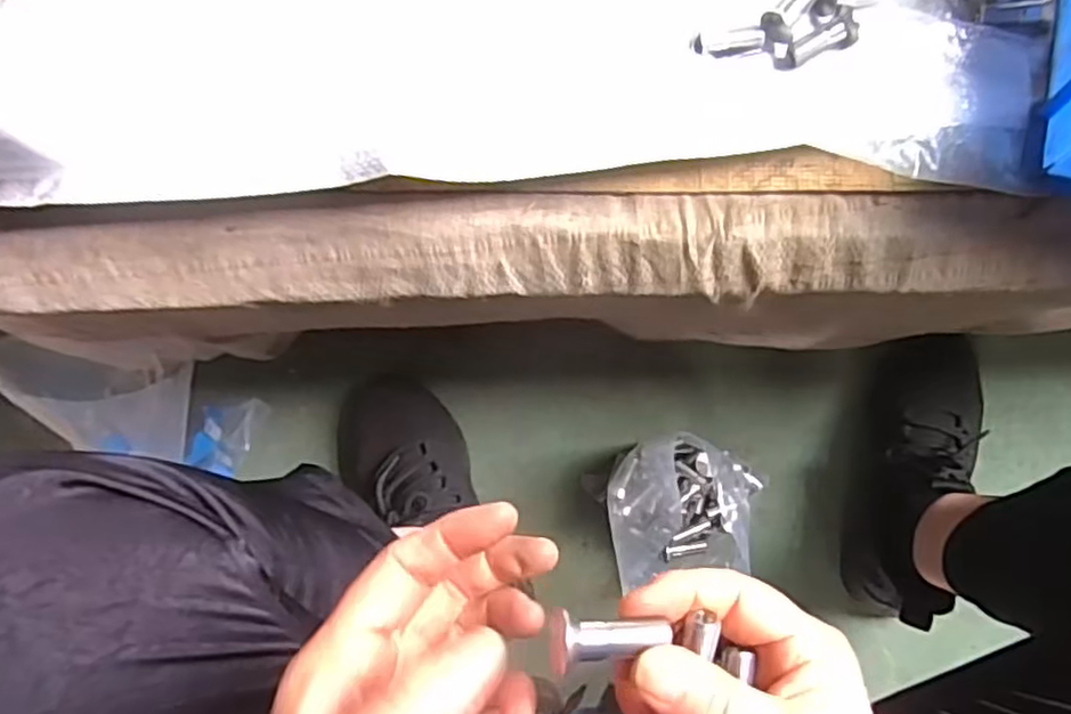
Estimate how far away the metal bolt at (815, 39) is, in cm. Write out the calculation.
Edge pixels: (774, 64), (858, 21)
Actual size ≈ 4.6 cm
Size in the image = sqrt((858 - 774)^2 + (64 - 21)^2) = 94 px
Focal length ≈ 760 px
Depth = focal length * actual size / size in the image = 760 * 4.6 / 94 = 37.2 cm
